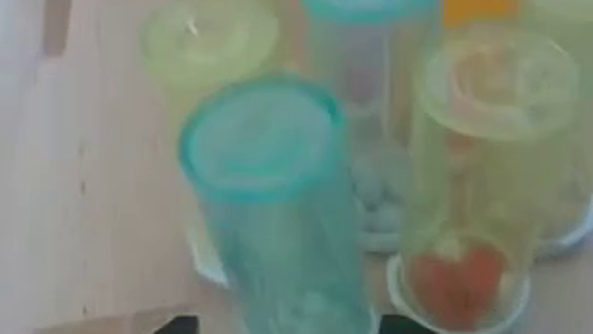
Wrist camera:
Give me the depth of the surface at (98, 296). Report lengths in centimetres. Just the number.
14.0

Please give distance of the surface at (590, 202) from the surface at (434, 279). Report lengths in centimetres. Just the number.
4.3

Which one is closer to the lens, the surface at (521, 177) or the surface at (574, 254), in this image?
surface at (521, 177)

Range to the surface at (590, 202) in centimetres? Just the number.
13.8

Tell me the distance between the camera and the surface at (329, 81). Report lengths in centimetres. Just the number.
10.8

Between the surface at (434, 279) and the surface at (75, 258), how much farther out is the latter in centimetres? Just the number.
2.9

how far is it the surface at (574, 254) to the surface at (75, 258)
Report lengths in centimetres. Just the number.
11.3

